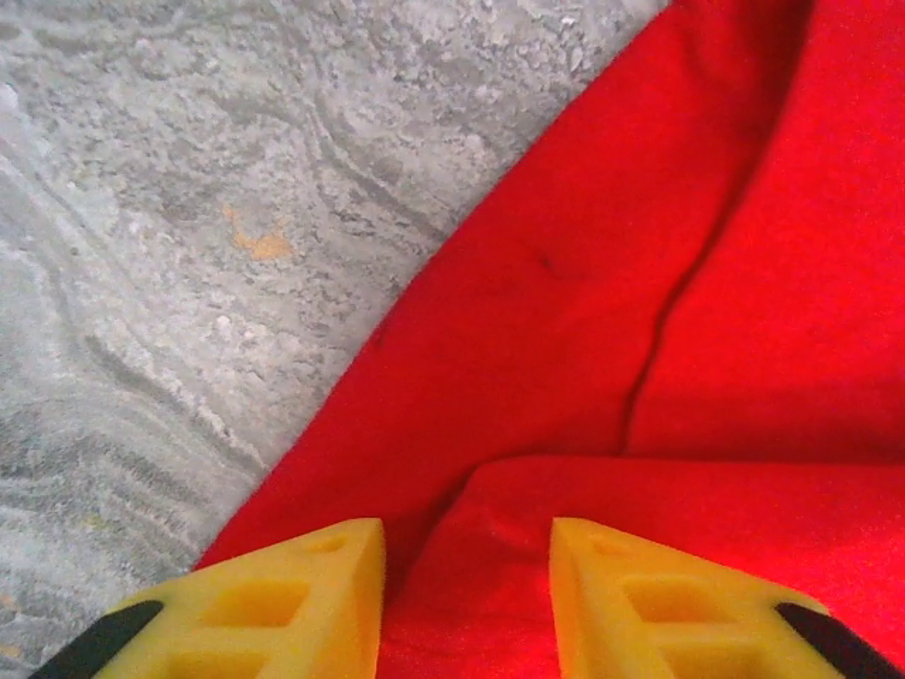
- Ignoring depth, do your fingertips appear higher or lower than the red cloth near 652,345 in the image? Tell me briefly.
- The fingertips are lower in the image.
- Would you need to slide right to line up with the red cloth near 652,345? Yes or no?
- yes
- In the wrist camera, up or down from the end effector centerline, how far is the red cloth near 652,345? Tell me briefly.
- Just 32 mm up.
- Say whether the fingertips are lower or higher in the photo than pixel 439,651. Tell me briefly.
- In the photo, the fingertips appear higher than pixel 439,651.
